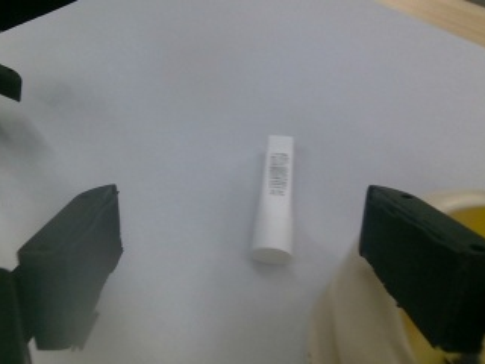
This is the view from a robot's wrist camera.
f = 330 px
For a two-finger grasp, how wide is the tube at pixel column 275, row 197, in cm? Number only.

2.0

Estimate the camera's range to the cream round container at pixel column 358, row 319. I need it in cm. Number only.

9.9

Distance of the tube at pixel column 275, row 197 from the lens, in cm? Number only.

20.5

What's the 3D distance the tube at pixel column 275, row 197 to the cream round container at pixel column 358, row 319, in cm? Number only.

11.1

